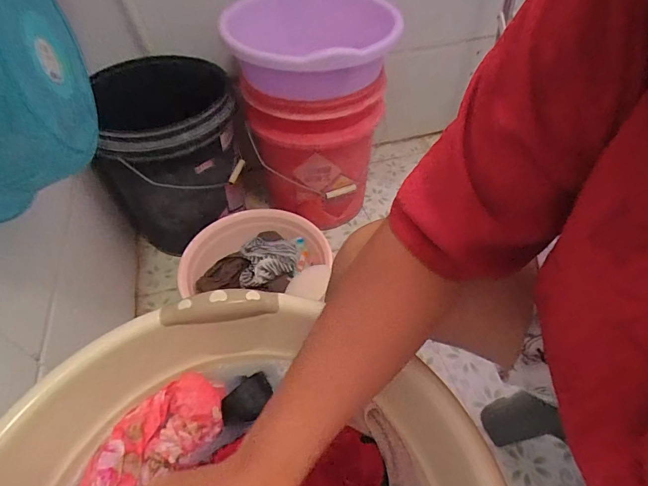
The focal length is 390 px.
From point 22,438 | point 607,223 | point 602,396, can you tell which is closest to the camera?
point 607,223

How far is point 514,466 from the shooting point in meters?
0.668

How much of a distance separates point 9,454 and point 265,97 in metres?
0.654

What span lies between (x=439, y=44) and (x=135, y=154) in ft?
2.700

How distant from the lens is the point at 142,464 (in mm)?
376

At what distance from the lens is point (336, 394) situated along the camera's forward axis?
0.872ft

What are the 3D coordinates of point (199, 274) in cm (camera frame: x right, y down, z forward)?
(-28.6, 7.1, 89.9)

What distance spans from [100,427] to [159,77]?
0.885 m

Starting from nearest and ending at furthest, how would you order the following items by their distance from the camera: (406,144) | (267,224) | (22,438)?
(22,438), (267,224), (406,144)

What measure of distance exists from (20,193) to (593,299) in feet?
1.631

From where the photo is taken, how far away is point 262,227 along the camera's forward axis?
3.182 ft

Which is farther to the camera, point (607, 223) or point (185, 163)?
point (185, 163)

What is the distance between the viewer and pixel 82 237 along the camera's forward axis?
0.819 meters

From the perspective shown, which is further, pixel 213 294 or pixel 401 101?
pixel 401 101

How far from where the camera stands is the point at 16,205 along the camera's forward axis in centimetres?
40.4

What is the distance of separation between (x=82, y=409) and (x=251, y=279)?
47.4 centimetres

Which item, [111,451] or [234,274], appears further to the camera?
[234,274]

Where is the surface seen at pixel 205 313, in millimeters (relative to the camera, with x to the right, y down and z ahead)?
(-118, 70, 392)

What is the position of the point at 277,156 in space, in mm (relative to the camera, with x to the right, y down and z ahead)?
(-103, -189, 857)

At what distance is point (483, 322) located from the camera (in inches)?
15.27

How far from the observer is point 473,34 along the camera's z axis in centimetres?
108.2

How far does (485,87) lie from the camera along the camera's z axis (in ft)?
0.734

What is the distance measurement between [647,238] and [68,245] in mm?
908
